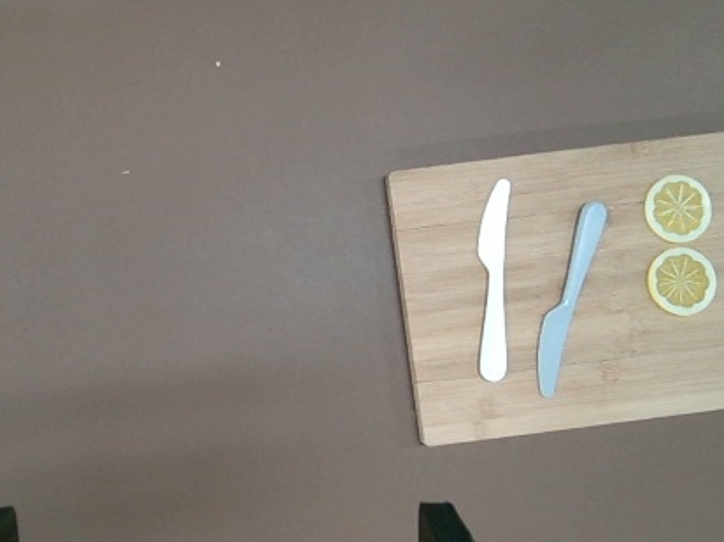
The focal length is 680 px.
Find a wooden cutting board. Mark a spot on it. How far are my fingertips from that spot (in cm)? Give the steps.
Where the fingertips would meet: at (218, 516), depth ~ 16.4 cm
Wooden cutting board: at (638, 362), depth ~ 57.7 cm
Forward = object depth - fingertip depth = 57.7 - 16.4 = 41.3 cm
Right of the fingertips ~ 33.2 cm
Down from the fingertips ~ 2.0 cm
Distance = sqrt(forward**2 + right**2 + down**2) = sqrt(41.3**2 + 33.2**2 + 2.0**2) = 53.0 cm
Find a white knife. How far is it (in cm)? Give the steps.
Pixel: (491, 235)
Opposite edges: (491, 381), (493, 188)
Size in pixels = sqrt((493 - 491)**2 + (381 - 188)**2) = 193 px
True size ~ 16.5 cm
Depth = focal length * true size / size in pixels = 680 * 16.5 / 193 = 58.1 cm
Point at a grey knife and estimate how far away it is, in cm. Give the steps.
Pixel: (593, 214)
Opposite edges: (540, 384), (595, 203)
Size in pixels = sqrt((595 - 540)**2 + (384 - 203)**2) = 189 px
True size ~ 16.2 cm
Depth = focal length * true size / size in pixels = 680 * 16.2 / 189 = 58.3 cm
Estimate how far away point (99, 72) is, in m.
0.610
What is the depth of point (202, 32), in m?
0.612
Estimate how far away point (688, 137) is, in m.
0.587
